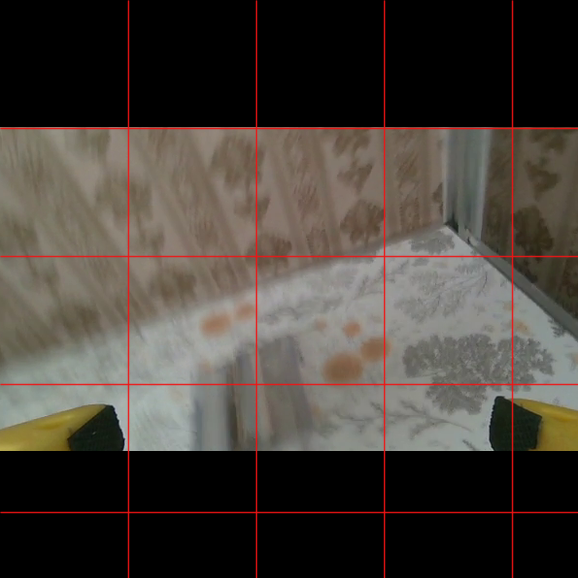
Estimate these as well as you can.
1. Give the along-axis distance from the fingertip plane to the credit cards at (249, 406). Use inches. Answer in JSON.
{"answer_in": 8.2}
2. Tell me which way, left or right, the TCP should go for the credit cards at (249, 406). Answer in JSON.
{"answer": "left"}
